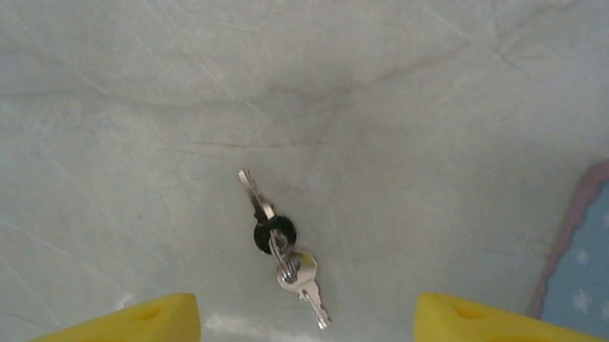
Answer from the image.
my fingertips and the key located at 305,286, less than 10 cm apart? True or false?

True.

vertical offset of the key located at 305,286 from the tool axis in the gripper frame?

Down by 2.7 cm.

